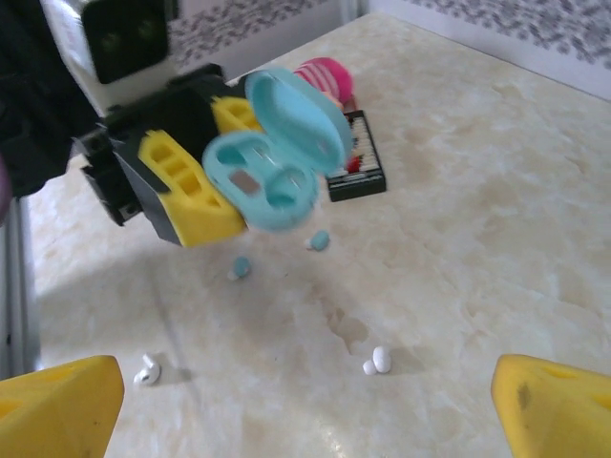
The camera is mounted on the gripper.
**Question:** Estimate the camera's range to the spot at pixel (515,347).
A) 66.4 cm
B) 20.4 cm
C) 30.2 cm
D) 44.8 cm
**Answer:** C

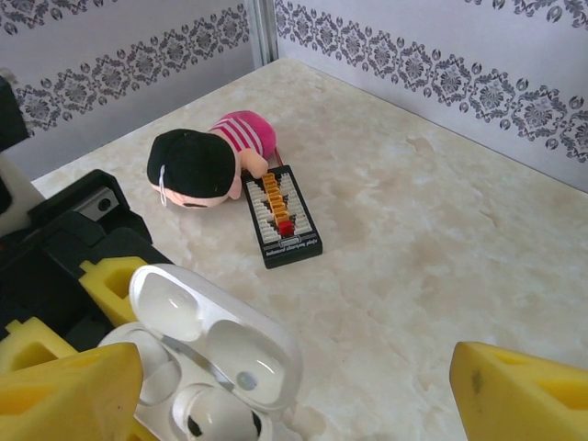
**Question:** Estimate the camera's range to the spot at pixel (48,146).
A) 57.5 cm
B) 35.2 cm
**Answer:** A

